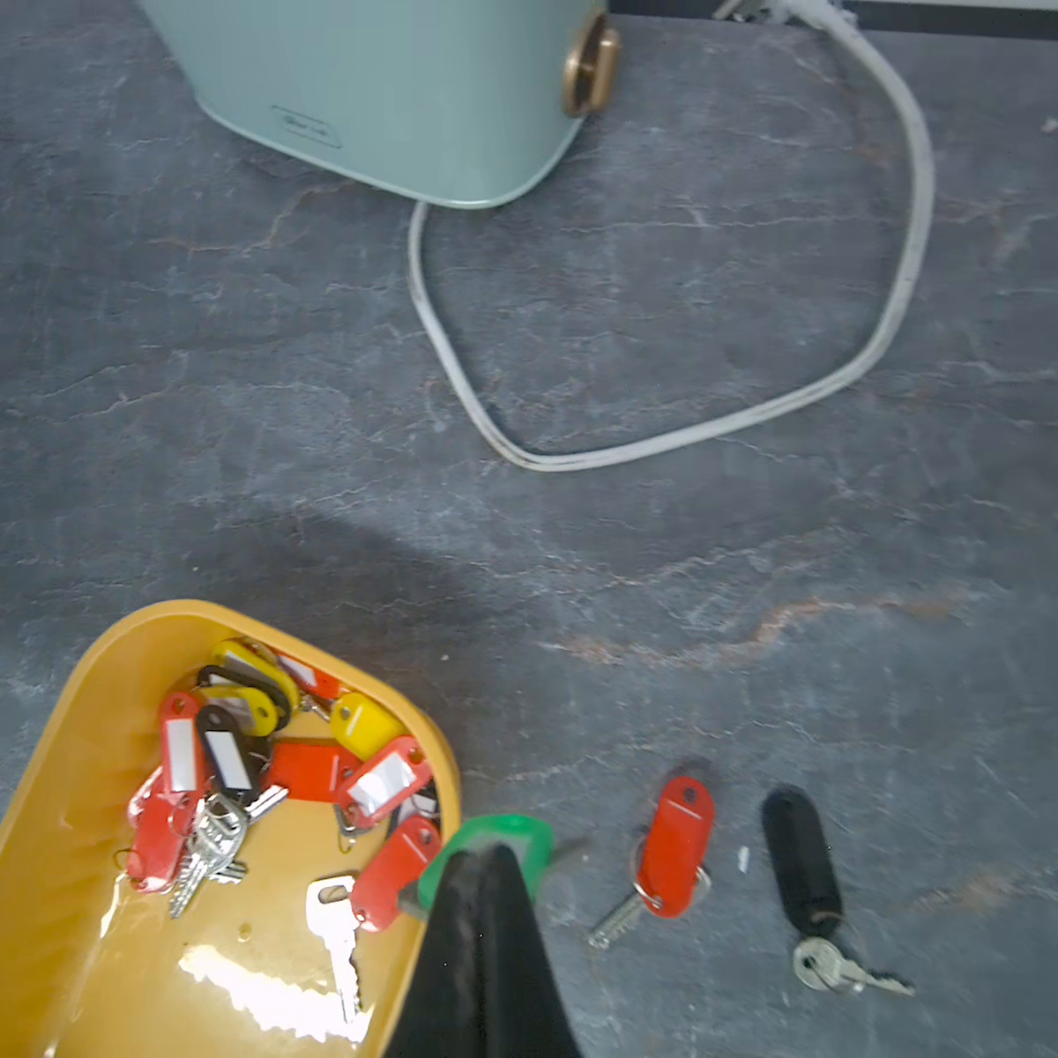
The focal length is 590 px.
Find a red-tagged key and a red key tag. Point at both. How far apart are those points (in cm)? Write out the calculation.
Red-tagged key: at (393, 872), depth ≈ 25.0 cm
Red key tag: at (675, 846), depth ≈ 23.2 cm
Difference across the image ≈ 11.5 cm
Depth difference = 25.0 - 23.2 = 1.8 cm
Distance = √(difference across the image² + depth difference²) = √(11.5² + 1.8²) = 11.6 cm
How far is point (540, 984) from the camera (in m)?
0.066
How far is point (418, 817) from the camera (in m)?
0.253
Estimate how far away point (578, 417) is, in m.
0.287
